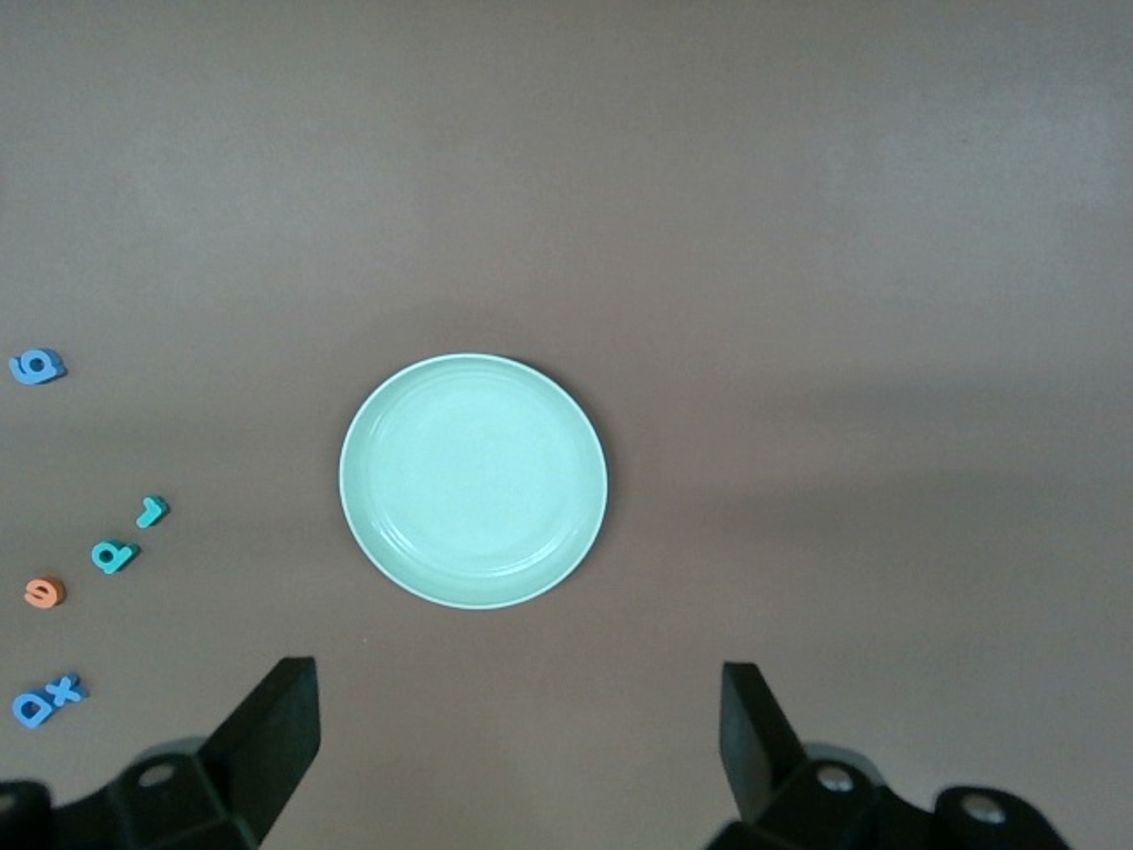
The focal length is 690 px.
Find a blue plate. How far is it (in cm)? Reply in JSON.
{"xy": [473, 464], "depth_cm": 52.6}
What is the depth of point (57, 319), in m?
0.512
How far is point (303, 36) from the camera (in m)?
0.464
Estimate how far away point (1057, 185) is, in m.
0.473
